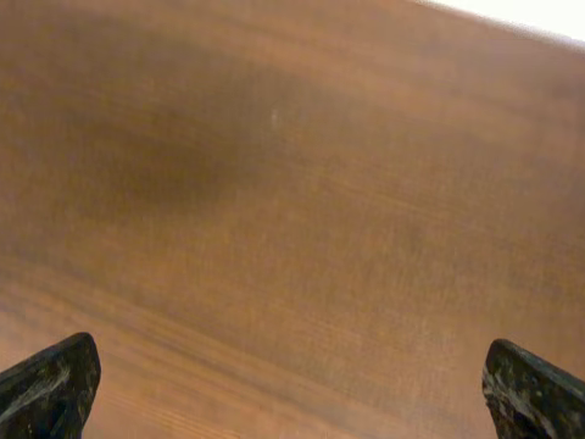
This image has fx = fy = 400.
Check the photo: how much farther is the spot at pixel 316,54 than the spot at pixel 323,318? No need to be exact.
3 inches.
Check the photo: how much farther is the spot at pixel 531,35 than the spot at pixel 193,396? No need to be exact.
5 inches.
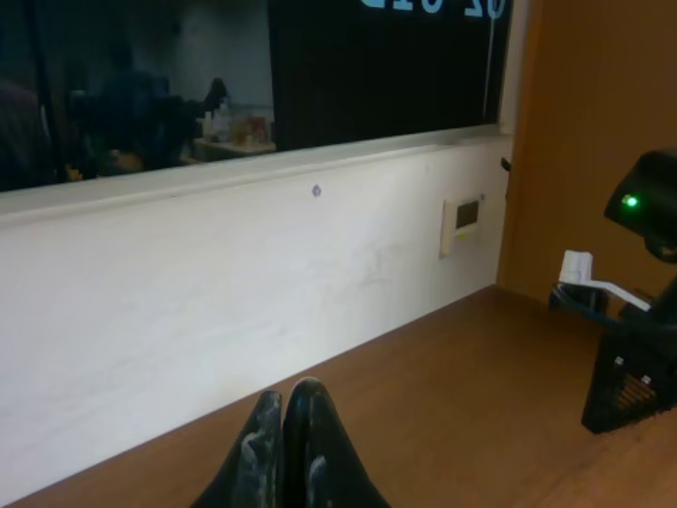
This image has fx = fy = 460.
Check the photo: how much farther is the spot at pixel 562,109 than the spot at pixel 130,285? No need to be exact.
16 inches.
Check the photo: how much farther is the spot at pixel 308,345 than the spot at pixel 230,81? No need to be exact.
7 inches.
